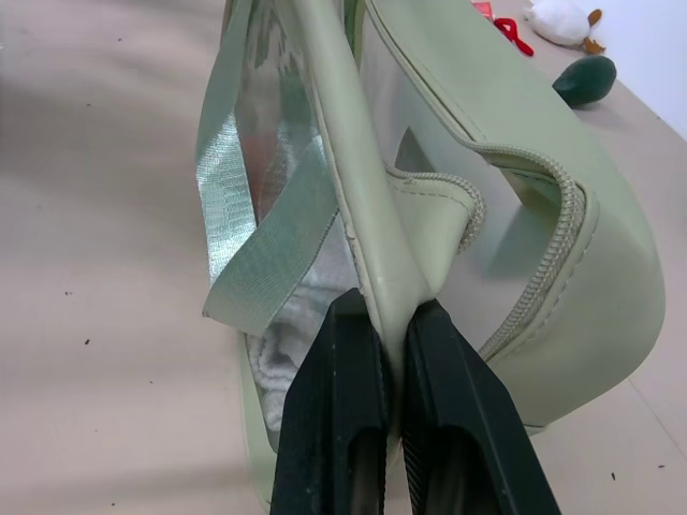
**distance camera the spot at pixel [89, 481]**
16 cm

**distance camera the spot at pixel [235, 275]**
15 cm

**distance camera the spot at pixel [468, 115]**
10 cm

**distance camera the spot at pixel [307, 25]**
10 cm

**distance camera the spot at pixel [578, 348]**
10 cm

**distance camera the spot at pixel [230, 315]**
16 cm

